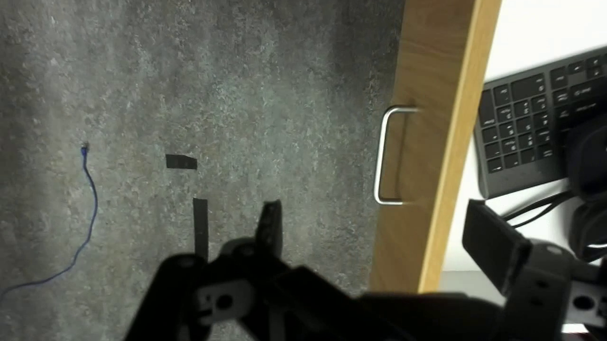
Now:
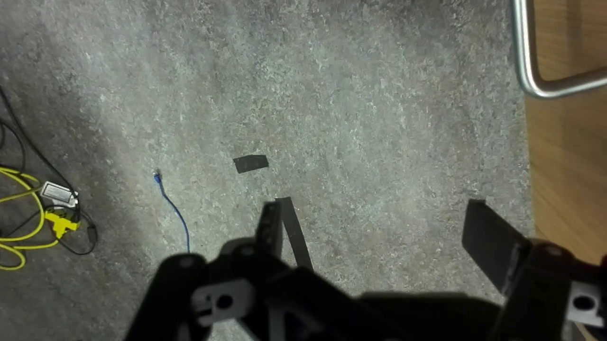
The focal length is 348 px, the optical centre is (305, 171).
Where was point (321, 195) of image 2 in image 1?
[234, 205]
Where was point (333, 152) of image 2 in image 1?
[255, 172]
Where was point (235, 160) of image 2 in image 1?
[167, 155]
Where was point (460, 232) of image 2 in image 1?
[334, 260]
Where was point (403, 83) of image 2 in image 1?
[323, 136]
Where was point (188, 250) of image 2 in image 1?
[90, 225]
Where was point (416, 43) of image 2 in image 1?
[339, 111]
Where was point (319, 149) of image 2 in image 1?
[244, 167]
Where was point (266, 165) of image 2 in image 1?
[195, 167]
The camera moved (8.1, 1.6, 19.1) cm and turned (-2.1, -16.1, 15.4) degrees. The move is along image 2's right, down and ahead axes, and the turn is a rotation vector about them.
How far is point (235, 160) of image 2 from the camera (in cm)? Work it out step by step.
Match in image 1: (167, 155)
Lens distortion: small
Without the rotation = (167, 155) rotated by (2.1, 16.1, -15.4) degrees = (269, 166)
Shift in x = 269 − 235 = 34 px
Pixels from centre = 269 − 305 = -36 px
Depth = (focal length × move right − pixels from centre × move ahead) / shift = (348 × 8.1 − (-36) × 19.1) / 34 = (2818.8 − (-687.6)) / 34 = 3506.4 / 34 = 103.1 cm
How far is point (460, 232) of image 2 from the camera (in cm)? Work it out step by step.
Match in image 1: (334, 260)
Lens distortion: small
Without the rotation = (334, 260) rotated by (2.1, 16.1, -15.4) degrees = (459, 227)
Shift in y = 227 − 232 = -5 px, too small to triangulate
Depth ≈ 103.2 cm
